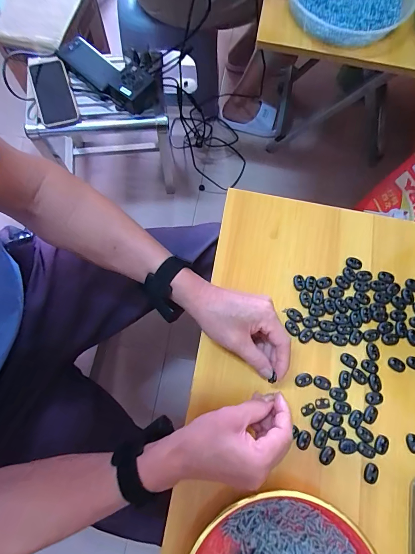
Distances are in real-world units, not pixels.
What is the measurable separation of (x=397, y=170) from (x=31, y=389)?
0.869m

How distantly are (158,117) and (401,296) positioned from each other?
557 mm

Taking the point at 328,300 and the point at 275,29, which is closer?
the point at 328,300

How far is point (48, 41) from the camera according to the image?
26.47 inches

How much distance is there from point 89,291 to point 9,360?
0.138m

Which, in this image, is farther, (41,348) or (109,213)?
(41,348)

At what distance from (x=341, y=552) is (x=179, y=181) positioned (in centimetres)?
86.7

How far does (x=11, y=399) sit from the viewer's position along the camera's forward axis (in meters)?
0.410

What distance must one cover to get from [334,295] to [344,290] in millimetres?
16

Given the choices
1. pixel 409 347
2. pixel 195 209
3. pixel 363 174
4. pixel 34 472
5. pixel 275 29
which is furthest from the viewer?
pixel 363 174

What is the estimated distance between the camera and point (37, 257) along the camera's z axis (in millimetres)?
486

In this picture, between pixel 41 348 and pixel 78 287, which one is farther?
pixel 78 287

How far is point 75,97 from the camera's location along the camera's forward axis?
0.646 meters

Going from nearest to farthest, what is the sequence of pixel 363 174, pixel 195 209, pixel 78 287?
pixel 78 287 → pixel 195 209 → pixel 363 174

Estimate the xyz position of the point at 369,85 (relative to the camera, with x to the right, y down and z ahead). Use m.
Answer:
(0.368, -0.435, 0.717)

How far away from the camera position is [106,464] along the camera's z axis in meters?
0.327

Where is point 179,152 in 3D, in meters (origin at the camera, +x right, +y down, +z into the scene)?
(-0.084, -0.374, 0.952)

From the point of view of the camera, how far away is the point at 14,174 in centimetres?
32.3

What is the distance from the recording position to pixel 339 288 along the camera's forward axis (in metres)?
0.424

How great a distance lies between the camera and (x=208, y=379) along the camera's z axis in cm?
40.0

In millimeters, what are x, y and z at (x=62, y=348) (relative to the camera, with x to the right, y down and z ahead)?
(-206, 102, 448)

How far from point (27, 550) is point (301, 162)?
42.32 inches

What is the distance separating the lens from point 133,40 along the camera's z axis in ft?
2.499
